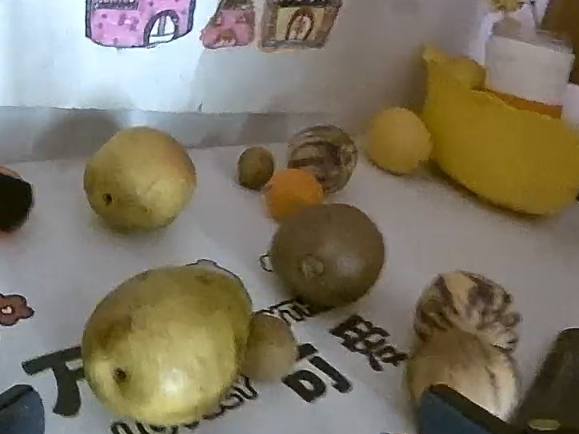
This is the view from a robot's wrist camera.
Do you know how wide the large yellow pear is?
5.5 cm

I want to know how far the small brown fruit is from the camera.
23.7 cm

